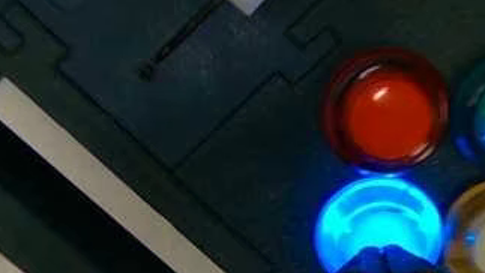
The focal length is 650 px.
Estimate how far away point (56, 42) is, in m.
0.150
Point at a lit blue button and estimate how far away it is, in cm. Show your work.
Pixel: (379, 221)
Endpoints: (315, 228), (439, 215)
Size in the image = sqrt((439 - 315)**2 + (228 - 215)**2) = 125 px
Real size ~ 3.2 cm
Distance = focal length * real size / size in the image = 650 * 3.2 / 125 = 16.6 cm
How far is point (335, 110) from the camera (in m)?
0.158
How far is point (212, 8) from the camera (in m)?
0.152
